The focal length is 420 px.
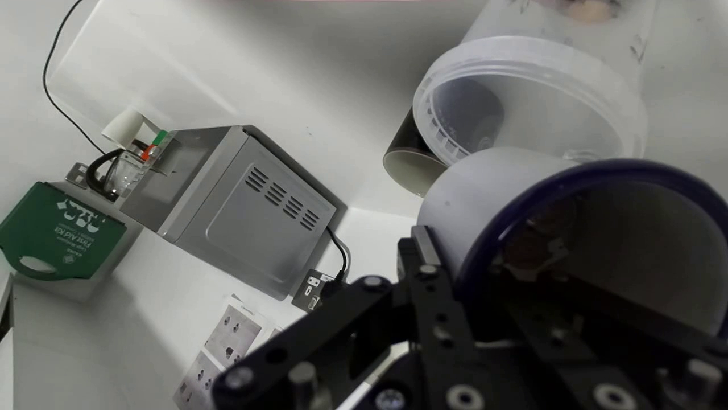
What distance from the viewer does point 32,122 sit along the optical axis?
1.207 m

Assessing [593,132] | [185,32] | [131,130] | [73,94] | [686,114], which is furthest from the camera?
[73,94]

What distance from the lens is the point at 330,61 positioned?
1.482ft

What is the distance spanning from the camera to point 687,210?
0.436 ft

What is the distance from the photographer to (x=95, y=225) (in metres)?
1.281

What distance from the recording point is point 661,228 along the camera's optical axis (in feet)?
0.487

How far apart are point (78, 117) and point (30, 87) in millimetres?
135

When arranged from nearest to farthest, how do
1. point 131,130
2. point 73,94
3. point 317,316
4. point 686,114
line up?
1. point 317,316
2. point 686,114
3. point 131,130
4. point 73,94

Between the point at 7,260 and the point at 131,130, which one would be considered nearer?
the point at 131,130

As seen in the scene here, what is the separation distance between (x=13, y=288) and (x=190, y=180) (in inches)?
34.36

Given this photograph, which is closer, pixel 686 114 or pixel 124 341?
pixel 686 114

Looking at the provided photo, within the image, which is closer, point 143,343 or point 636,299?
point 636,299

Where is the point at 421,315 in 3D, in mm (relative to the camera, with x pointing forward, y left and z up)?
(100, -14, -26)

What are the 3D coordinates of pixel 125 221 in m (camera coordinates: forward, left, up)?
(1.349, 0.782, -0.051)

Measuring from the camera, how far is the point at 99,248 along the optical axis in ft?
4.249

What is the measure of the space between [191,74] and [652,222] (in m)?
0.662

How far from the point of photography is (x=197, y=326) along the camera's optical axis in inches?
35.99

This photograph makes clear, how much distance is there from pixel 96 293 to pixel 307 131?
3.614 ft

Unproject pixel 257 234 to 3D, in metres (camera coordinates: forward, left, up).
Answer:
(0.708, 0.184, -0.049)

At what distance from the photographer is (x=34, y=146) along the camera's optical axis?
1215 millimetres

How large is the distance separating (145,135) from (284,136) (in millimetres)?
562

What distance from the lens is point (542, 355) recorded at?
86 mm

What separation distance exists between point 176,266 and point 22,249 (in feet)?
1.567
